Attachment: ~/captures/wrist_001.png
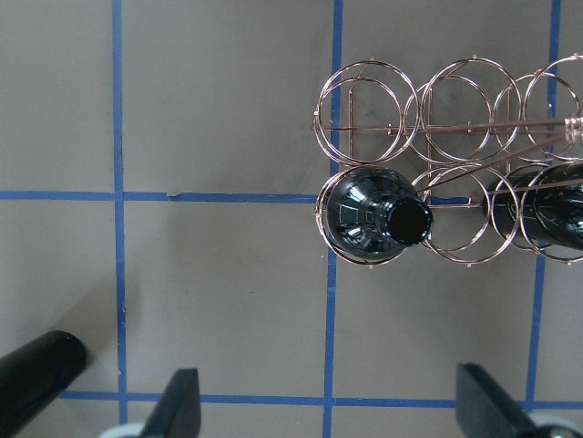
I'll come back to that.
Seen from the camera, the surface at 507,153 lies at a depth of 469 millimeters.
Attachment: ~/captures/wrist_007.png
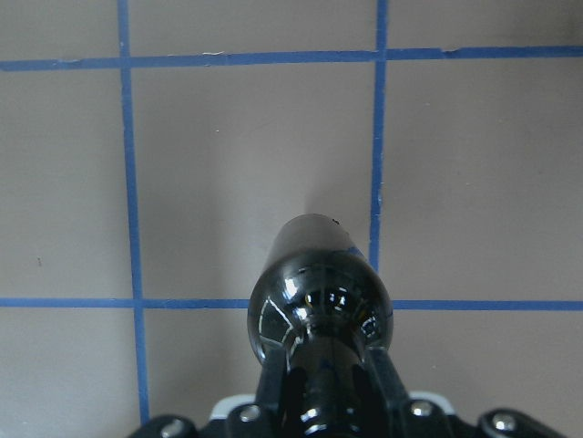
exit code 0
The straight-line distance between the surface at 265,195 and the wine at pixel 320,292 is 256 millimeters.
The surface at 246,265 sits 448 millimeters from the camera.
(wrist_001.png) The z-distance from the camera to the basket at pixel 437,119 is 471 millimeters.
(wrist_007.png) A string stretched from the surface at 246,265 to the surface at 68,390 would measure 256 millimeters.
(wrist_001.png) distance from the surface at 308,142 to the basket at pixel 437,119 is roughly 147 millimeters
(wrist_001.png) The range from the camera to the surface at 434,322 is 492 millimeters.
